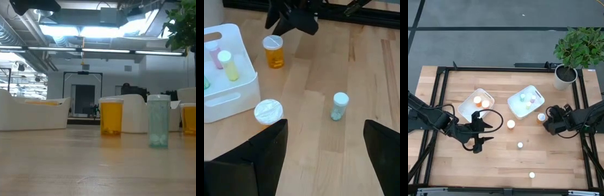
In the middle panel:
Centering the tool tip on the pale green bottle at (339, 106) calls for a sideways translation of 1.7in to the right.
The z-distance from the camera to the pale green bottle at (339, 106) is 12.3in.
